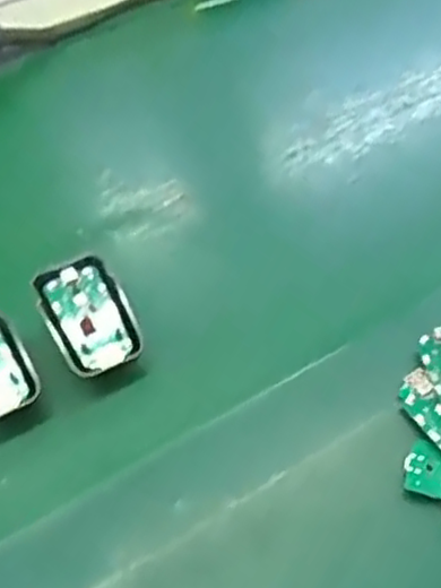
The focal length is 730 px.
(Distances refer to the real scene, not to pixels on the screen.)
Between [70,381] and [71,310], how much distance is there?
0.04 metres

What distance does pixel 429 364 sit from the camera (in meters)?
0.41

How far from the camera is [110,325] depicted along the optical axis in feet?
1.43

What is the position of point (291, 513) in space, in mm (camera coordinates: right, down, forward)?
(36, 114, 361)

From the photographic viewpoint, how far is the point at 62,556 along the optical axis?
1.189 ft

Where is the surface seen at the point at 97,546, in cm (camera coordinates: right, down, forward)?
(-6.1, 12.8, 36.1)

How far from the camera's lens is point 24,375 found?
41.8cm

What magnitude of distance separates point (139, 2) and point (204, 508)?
0.50m

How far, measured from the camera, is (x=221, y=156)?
1052 mm

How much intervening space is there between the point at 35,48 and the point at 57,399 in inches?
13.84

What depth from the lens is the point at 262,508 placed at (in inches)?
14.41

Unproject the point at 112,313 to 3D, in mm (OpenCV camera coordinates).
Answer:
(-61, 14, 437)

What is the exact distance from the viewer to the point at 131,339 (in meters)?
0.43

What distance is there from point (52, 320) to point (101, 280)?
1.43 inches

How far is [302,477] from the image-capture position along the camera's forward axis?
0.37 metres

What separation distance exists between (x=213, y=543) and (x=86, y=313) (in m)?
0.16

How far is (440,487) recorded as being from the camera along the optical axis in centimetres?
36.2
